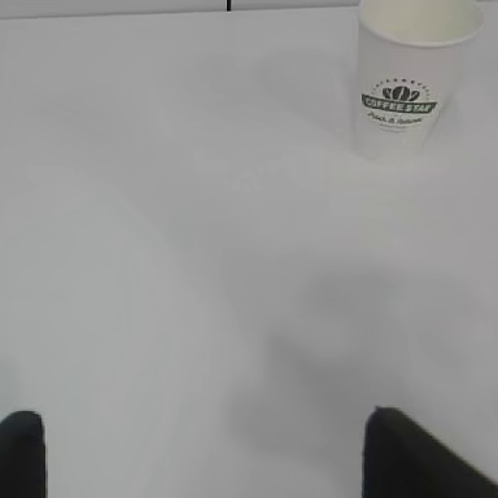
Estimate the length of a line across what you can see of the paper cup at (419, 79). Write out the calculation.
Actual size ≈ 7.1 cm
Opposite edges: (358, 78), (458, 81)
Size in the image = √((458 − 358)² + (81 − 78)²) = 100 px
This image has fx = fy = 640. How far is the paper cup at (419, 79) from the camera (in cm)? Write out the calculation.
Distance from the camera = focal length × actual size / size in the image = 640 × 7.1 / 100 = 45.4 cm
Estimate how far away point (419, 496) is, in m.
0.093
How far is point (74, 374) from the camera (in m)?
0.406
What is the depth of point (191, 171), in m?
0.526
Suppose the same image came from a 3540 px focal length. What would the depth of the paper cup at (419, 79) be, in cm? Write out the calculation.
Distance from the camera = focal length × actual size / size in the image = 3540 × 7.1 / 100 = 251.3 cm
